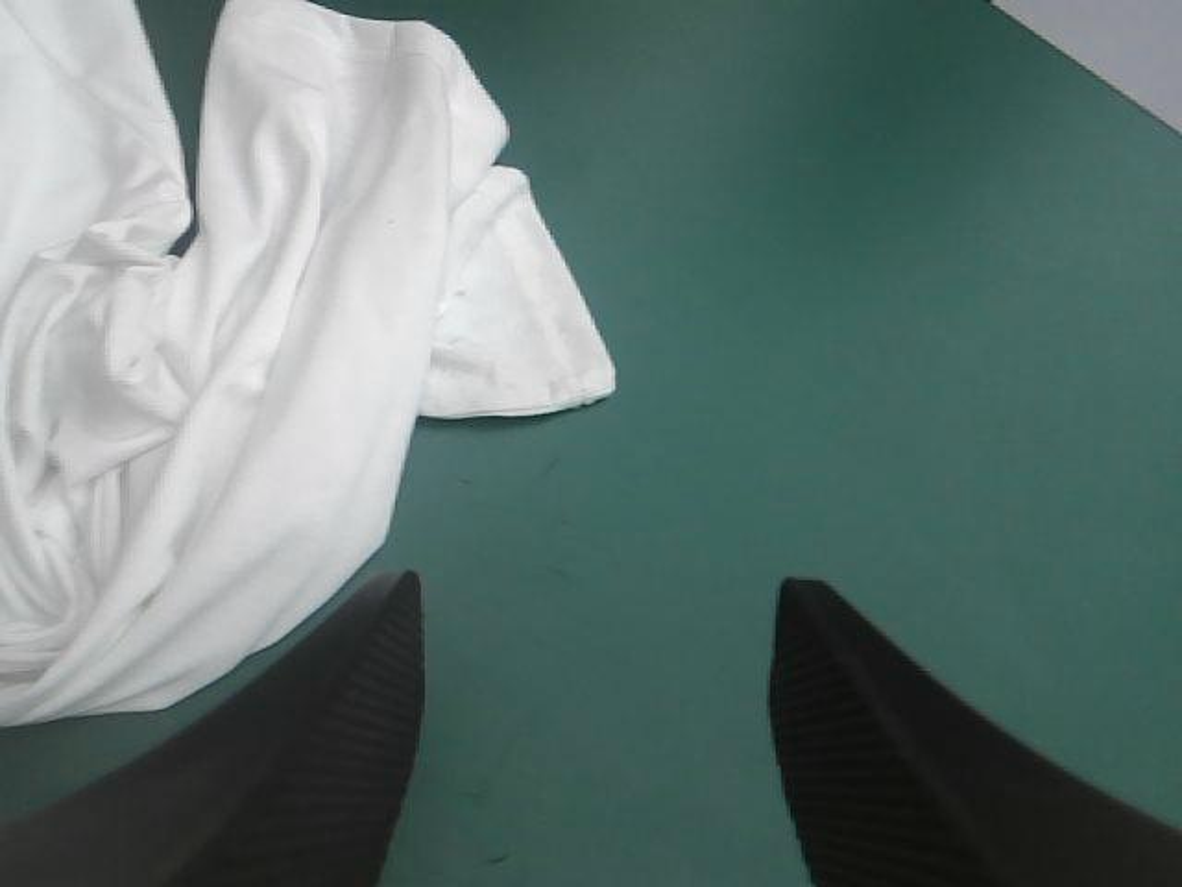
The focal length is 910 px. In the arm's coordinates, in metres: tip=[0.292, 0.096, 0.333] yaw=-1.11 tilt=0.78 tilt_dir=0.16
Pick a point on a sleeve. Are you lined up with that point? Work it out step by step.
Sleeve: pixel (527, 350)
Spot straight below the gripper: (399, 715)
Gap right in the picture ≈ 0.039 m
Gap up in the picture ≈ 0.150 m
Picture right, in the arm's axes = (cos(yaw), sin(yaw)) = (cos(-1.11), sin(-1.11)) = (0.445, -0.896)
Picture up, in the arm's axes = (-sin(yaw), cos(yaw)) = (0.896, 0.445)
Move = gap right · picture right + gap up · picture up = 0.039 · (0.445, -0.896) + 0.150 · (0.896, 0.445) = (0.152, 0.032) m
Goal = tip + move = (0.292, 0.096) + (0.152, 0.032) = (0.444, 0.128) m
Length of the move = √(0.152² + 0.032²) = 0.155 m
Lined up (within 0.02 m)? 0.155 ≥ 0.02, so no
